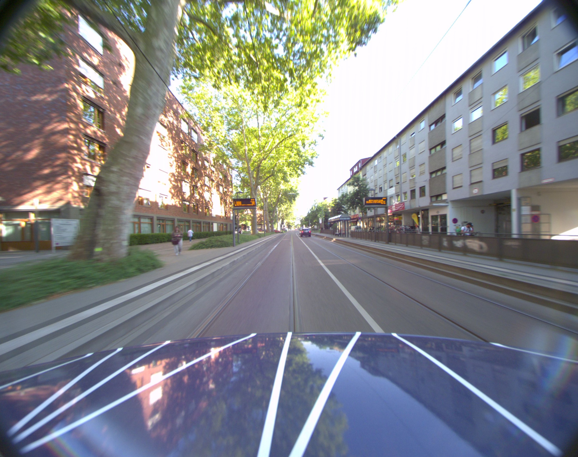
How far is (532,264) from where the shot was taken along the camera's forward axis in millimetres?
6084

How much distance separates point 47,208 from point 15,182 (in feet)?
9.96

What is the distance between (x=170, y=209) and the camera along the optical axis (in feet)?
90.4

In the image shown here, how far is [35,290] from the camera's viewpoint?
13.2ft

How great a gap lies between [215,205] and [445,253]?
42460 millimetres

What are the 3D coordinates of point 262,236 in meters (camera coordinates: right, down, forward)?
(-4.38, 0.87, 32.48)

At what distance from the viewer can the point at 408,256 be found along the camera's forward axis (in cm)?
912

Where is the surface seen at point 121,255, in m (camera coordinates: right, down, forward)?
(-4.69, 0.69, 5.64)

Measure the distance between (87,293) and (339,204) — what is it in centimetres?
4980

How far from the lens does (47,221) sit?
49.6 feet

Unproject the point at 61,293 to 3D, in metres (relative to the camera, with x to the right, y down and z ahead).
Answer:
(-4.66, 1.28, 4.14)

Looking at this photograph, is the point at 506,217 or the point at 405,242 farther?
the point at 506,217

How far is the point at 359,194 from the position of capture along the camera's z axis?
35.4m

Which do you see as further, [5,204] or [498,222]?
[498,222]

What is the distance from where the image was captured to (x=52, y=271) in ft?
14.9

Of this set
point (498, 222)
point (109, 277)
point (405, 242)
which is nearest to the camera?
point (109, 277)

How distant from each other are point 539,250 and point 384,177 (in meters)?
32.6

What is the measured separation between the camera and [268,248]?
1700 centimetres

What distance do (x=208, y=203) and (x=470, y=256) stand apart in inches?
1585

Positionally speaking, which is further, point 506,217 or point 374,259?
point 506,217

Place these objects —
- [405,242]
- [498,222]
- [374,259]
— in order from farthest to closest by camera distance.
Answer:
[498,222] > [405,242] > [374,259]

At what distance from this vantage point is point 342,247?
16.7 metres

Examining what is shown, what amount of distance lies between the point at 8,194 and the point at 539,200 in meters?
38.7
